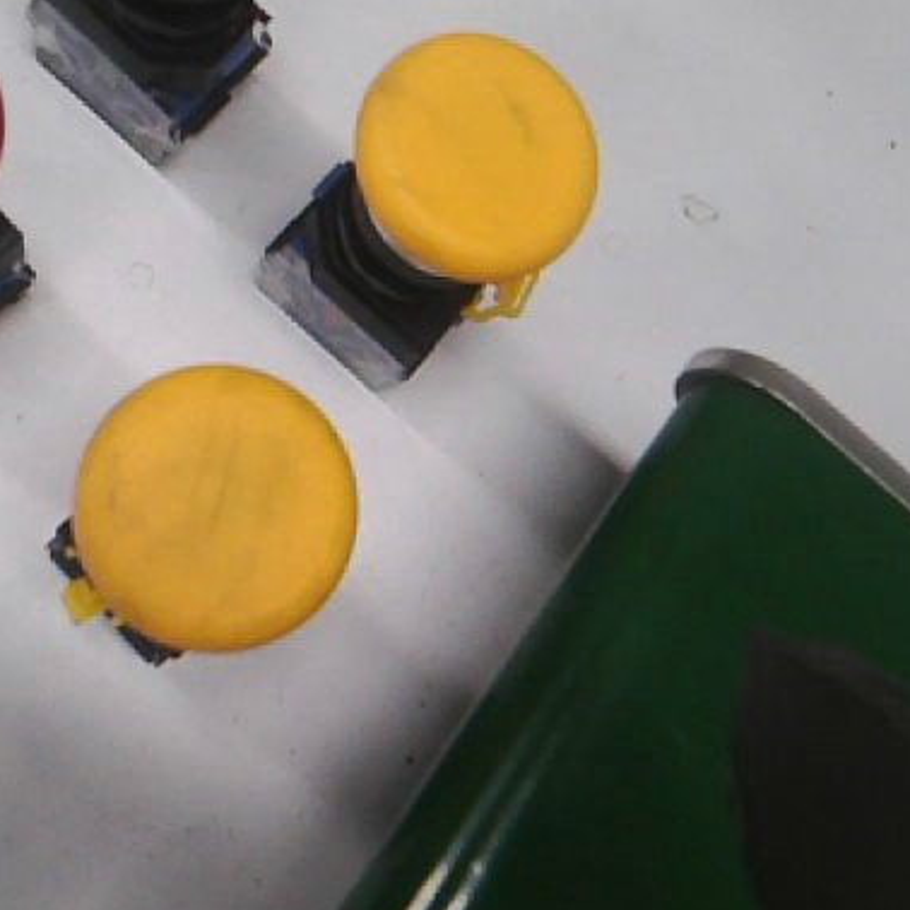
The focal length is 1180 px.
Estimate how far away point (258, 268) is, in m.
0.237
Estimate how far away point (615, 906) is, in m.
0.166
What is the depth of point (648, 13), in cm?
27.7
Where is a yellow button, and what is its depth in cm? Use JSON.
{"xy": [213, 526], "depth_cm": 15.6}
